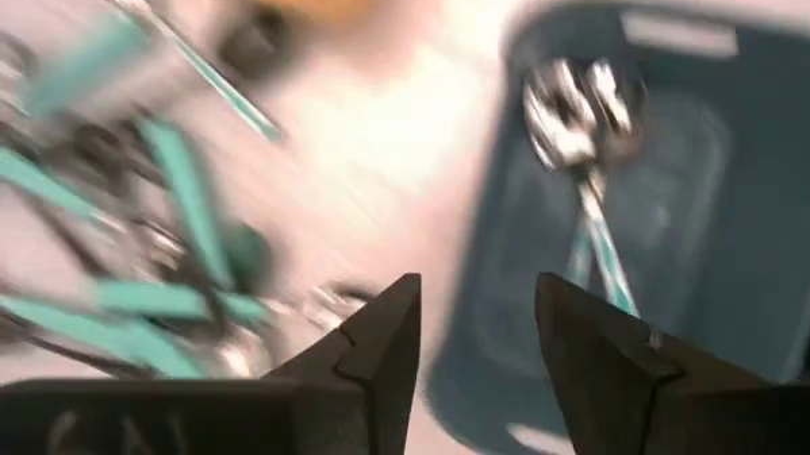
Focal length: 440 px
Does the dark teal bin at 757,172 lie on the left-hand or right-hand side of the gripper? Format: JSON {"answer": "right"}
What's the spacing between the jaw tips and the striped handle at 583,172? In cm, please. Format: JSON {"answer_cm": 15.2}
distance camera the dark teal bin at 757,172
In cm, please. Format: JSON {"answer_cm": 21.5}
